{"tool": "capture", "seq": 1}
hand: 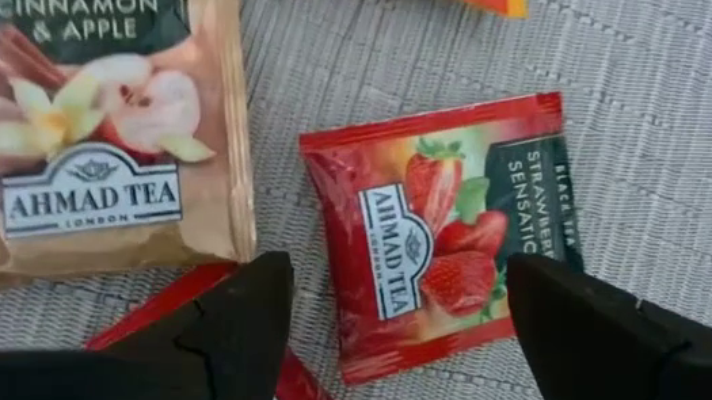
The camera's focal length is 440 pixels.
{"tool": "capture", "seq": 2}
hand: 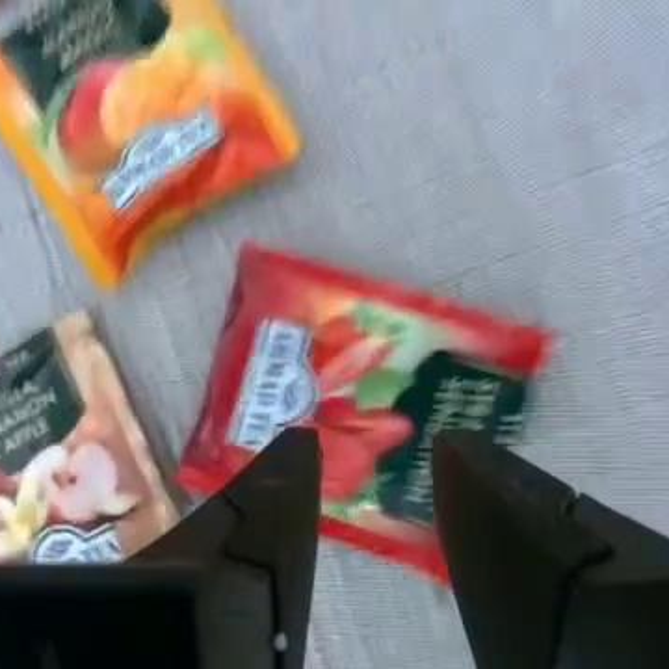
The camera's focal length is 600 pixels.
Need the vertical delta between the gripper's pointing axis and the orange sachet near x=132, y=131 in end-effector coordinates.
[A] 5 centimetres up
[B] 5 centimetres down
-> A
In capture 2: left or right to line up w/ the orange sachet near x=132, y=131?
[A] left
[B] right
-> A
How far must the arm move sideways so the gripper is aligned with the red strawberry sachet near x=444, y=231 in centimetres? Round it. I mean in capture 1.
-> 1 centimetre to the right
